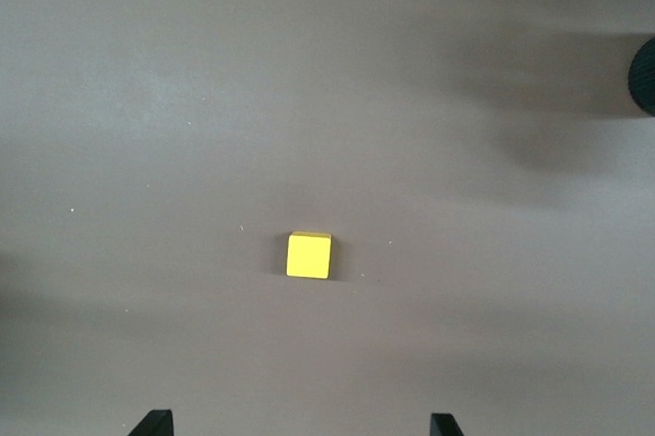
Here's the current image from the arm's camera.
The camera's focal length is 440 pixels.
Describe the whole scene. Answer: A yellow cube sits near the middle of a plain grey surface scattered with a few tiny pale specks. Part of a dark, rounded, textured object shows at the upper right edge. Two black gripper tips poke in at the bottom edge.
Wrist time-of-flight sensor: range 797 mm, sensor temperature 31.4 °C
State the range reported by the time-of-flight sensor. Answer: 797 mm
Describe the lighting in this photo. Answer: The lighting is dim and uneven, with soft, blurry shadows on the surface.
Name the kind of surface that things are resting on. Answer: A plain, smooth grey surface
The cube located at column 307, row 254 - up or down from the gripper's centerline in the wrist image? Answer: up
